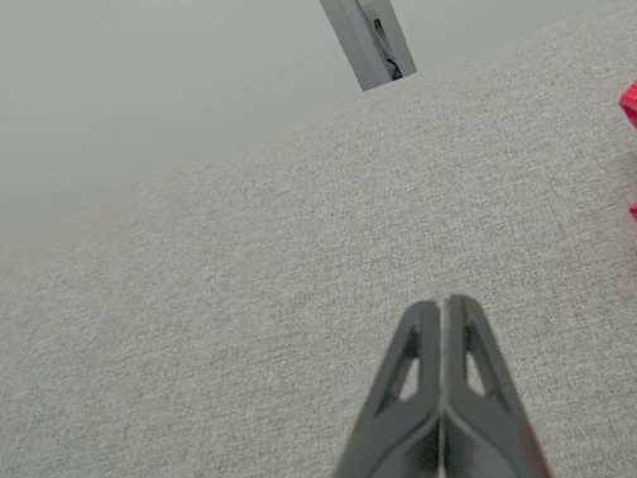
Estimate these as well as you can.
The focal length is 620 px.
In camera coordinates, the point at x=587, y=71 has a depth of 0.296 metres.
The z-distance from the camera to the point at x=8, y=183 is 0.827 metres.
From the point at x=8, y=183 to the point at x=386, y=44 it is 0.484 metres.
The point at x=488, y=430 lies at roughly 0.074 metres from the camera.
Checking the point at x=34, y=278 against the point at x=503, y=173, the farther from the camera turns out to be the point at x=34, y=278.
